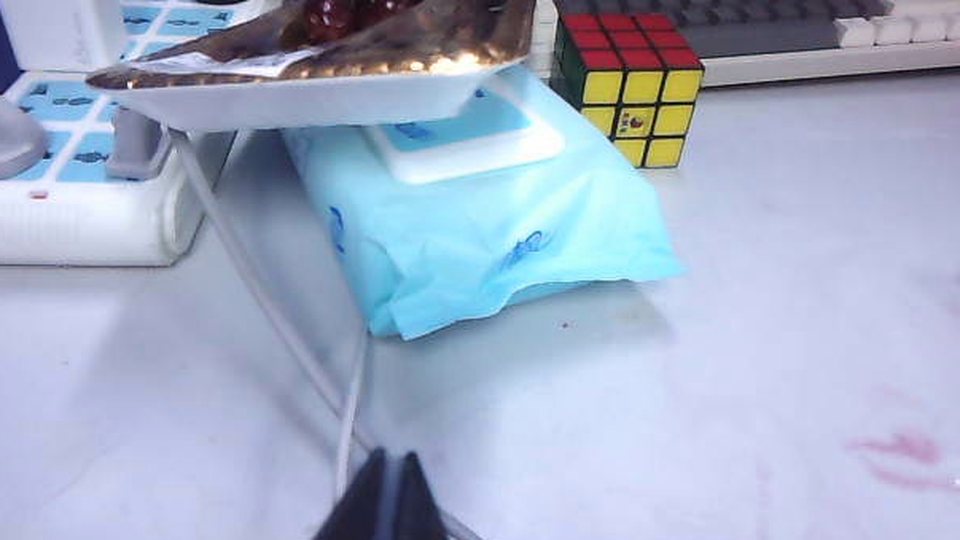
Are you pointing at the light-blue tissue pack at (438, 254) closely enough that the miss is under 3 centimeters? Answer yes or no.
no
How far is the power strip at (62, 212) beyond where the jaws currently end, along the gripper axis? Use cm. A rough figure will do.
~16 centimeters
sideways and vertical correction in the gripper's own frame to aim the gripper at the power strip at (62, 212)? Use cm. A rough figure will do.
left 14 centimeters, then down 7 centimeters
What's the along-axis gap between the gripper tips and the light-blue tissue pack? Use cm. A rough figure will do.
~14 centimeters
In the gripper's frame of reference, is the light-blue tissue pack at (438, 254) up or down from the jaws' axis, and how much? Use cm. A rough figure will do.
down 7 centimeters
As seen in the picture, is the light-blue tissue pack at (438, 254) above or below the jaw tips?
above
